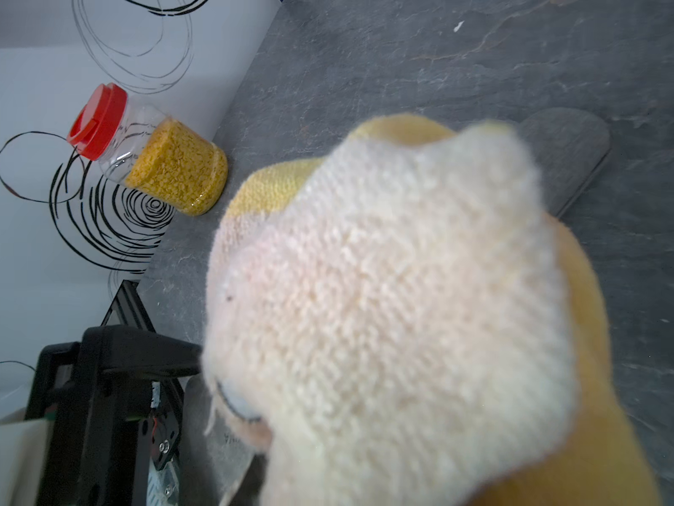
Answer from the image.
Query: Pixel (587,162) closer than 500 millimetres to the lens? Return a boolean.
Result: true
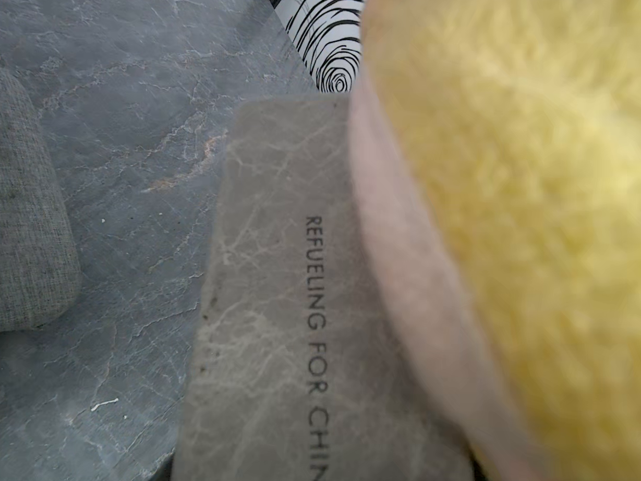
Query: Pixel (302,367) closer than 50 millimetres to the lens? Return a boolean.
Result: false
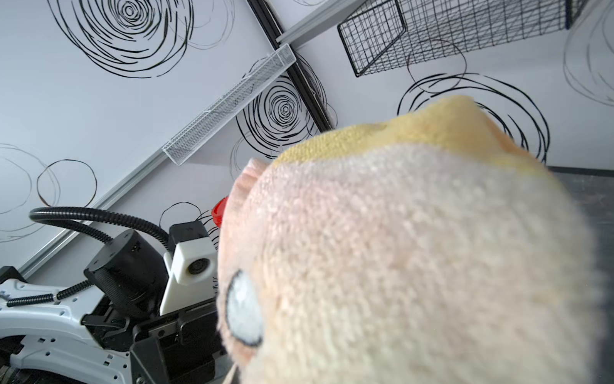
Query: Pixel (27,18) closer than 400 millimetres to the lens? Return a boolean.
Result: false
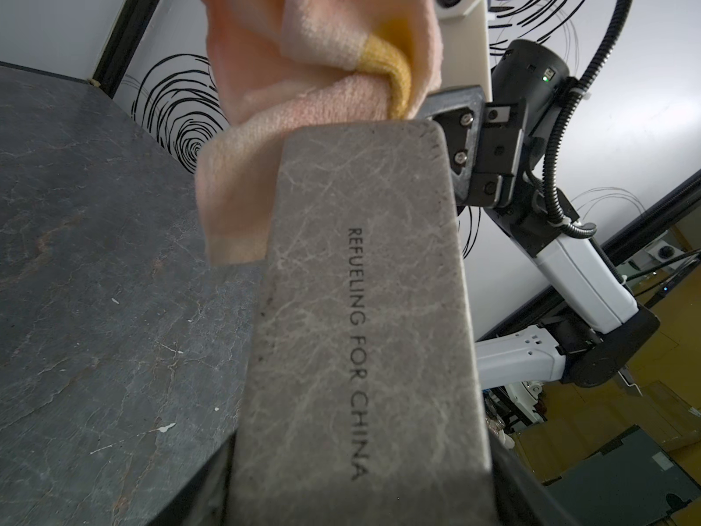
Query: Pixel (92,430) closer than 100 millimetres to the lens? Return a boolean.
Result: false
